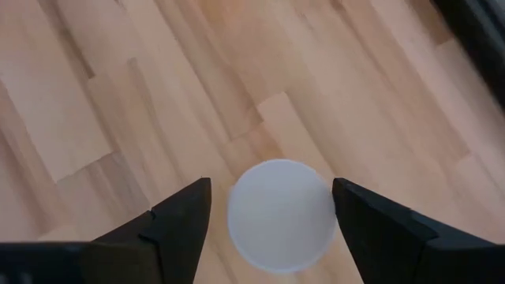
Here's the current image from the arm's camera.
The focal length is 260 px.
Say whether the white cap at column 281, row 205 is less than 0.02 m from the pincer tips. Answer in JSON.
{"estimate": true}
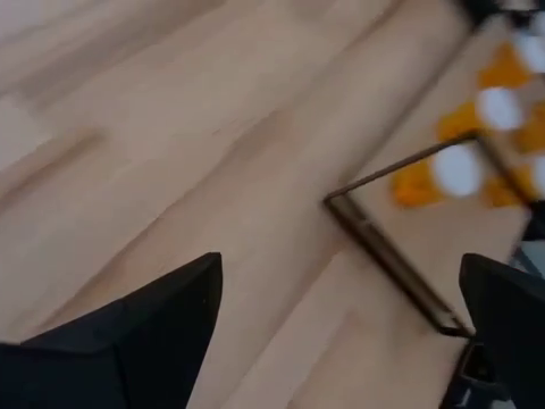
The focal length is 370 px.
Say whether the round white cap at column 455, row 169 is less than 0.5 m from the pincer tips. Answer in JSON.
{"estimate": true}
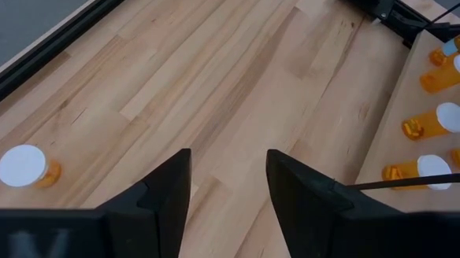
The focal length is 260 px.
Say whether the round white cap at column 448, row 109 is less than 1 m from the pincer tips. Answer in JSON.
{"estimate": true}
